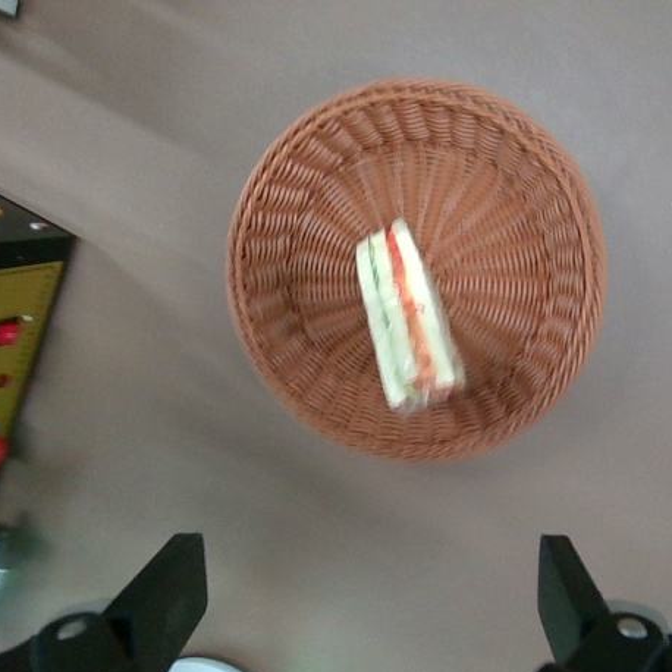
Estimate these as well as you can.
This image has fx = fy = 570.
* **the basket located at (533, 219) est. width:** 28.9 centimeters
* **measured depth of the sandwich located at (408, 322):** 40.5 centimeters
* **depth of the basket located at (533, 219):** 45.4 centimeters
